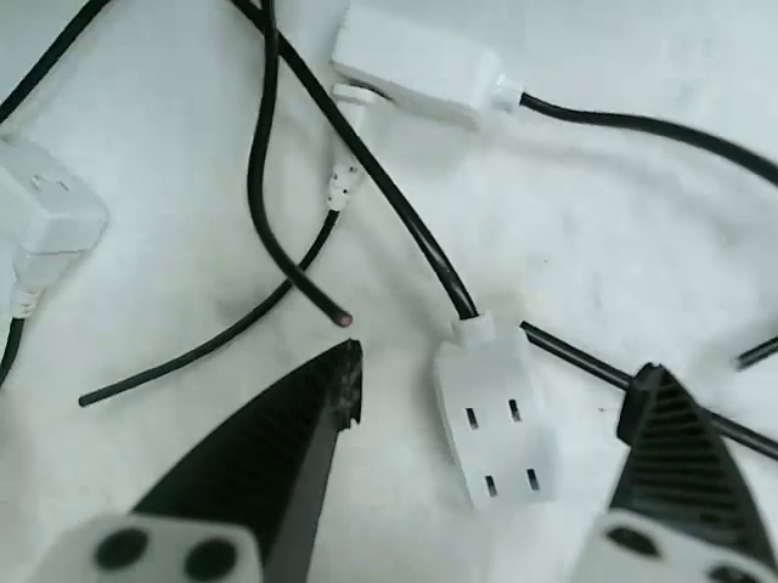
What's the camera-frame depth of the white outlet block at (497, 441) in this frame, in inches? 6.4in
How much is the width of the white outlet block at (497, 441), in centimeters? 3.1cm
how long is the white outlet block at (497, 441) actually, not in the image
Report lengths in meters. 0.058m
